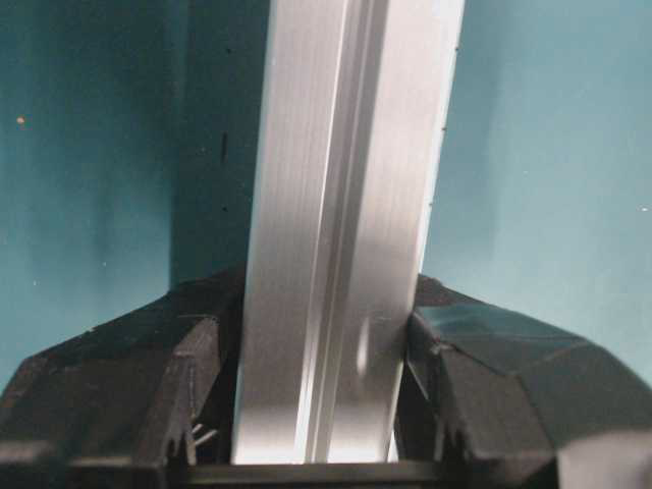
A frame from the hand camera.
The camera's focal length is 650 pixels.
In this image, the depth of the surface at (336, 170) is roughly 10.8 centimeters.
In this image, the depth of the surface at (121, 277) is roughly 16.8 centimeters.
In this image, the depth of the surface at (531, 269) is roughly 17.2 centimeters.
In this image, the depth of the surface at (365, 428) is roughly 11.4 centimeters.
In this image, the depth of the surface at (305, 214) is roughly 10.8 centimeters.
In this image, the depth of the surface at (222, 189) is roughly 16.2 centimeters.
